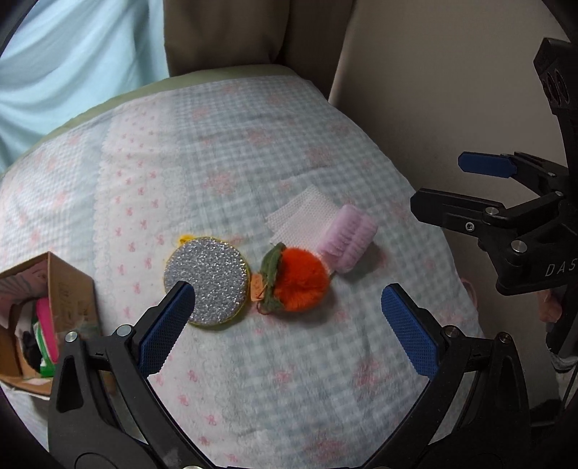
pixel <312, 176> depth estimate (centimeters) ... 34.5
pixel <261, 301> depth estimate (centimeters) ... 22.8
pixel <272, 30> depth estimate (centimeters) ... 46.8
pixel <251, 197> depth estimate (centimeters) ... 31.4
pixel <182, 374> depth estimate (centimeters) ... 18.8
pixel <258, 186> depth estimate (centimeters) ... 32.5
